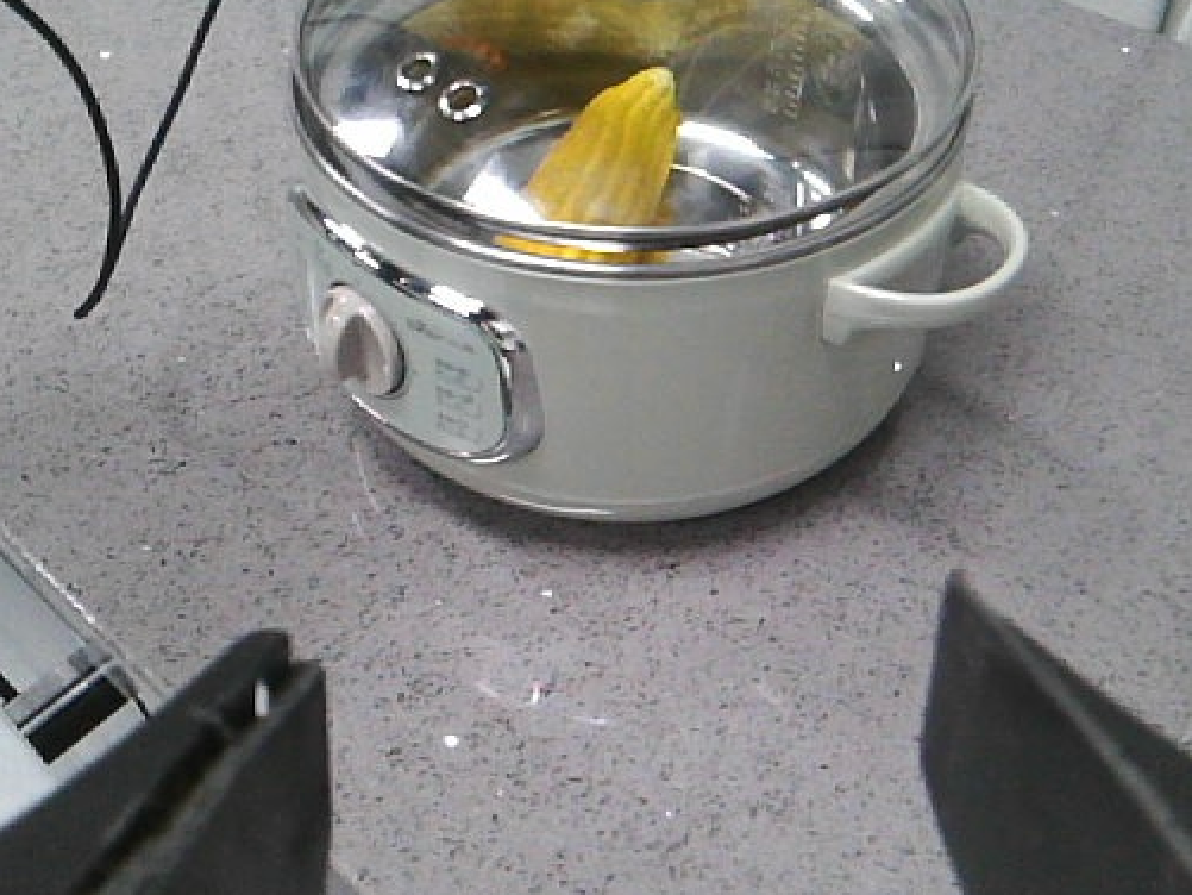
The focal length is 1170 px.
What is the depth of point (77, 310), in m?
0.515
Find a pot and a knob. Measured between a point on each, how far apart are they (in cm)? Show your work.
Pot: pixel (681, 365), depth ≈ 35.7 cm
Knob: pixel (358, 346), depth ≈ 38.2 cm
Gap in the image plane ≈ 10.4 cm
Depth gap = 38.2 − 35.7 = 2.5 cm
Straight-line distance = √(gap in the image plane² + depth gap²) = √(10.4² + 2.5²) = 10.7 cm
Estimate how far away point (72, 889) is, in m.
0.071
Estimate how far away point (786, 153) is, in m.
0.500
